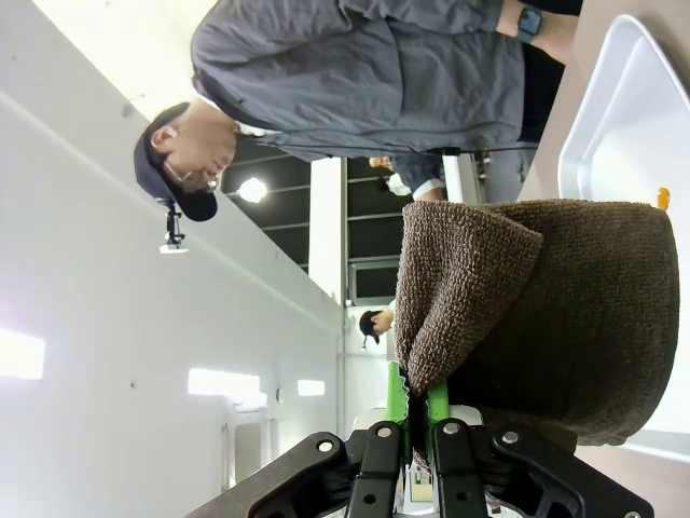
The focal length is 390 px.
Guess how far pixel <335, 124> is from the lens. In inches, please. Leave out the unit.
25.0
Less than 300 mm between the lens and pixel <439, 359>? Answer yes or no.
yes
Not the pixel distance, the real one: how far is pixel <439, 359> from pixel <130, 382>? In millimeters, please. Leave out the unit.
2196
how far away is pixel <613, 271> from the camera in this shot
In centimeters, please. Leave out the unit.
11.6
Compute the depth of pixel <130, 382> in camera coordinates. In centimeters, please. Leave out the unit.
188.2
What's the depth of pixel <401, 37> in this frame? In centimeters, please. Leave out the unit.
51.9
